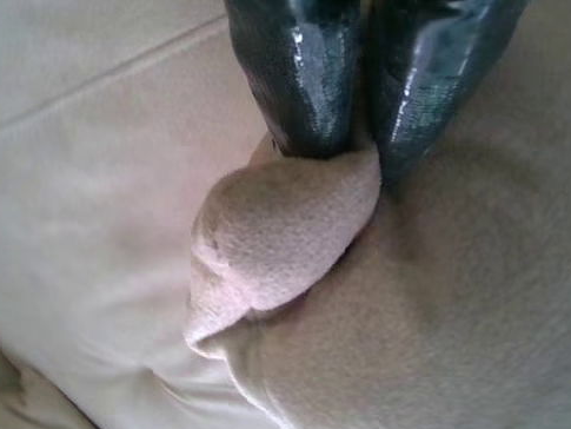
Along the camera's viewing axis, the spot at pixel (154, 375) is 46.6 cm out.
By my estimate, the spot at pixel (329, 120) is 6.9 cm from the camera.
The distance from the camera to the spot at pixel (531, 239) comes out to 8.6 cm.
From the spot at pixel (329, 120) to the spot at pixel (154, 375) it is 45.3 cm.
Straight-line distance, the spot at pixel (531, 239) to the spot at pixel (118, 73): 24.5 cm.
The spot at pixel (118, 73) sits 26.8 cm from the camera.
Between the spot at pixel (107, 373) and the spot at pixel (289, 256), the more distant from the lens is the spot at pixel (107, 373).
From where the picture was taken, the spot at pixel (61, 125) is about 30.7 cm away.
